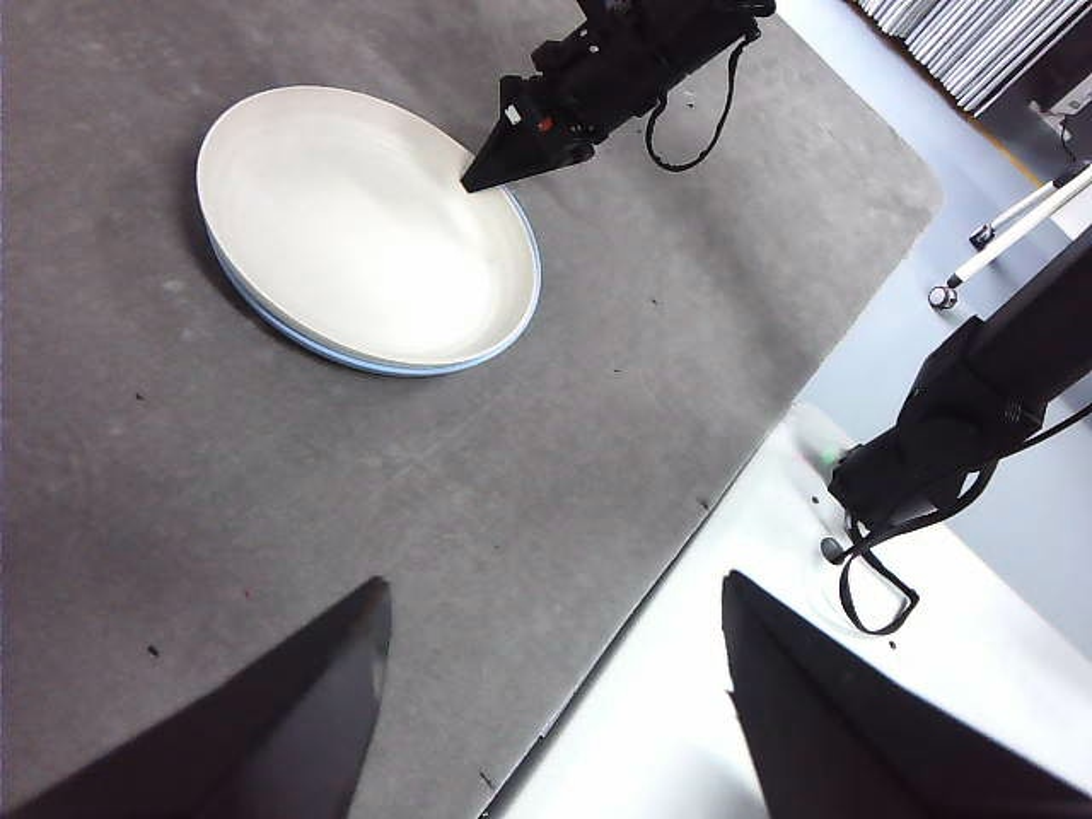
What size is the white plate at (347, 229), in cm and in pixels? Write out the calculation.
Actual size ≈ 20.8 cm
Opposite edges: (209, 134), (520, 332)
Apparent size = √((520 - 209)² + (332 - 134)²) = 369 px
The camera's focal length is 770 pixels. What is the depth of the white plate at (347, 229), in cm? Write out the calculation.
Distance = focal length × actual size / apparent size = 770 × 20.8 / 369 = 43.4 cm
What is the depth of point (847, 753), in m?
0.079
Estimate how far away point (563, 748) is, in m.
0.388
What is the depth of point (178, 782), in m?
0.071
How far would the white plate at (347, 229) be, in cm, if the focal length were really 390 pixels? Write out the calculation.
Distance = focal length × actual size / apparent size = 390 × 20.8 / 369 = 22.0 cm
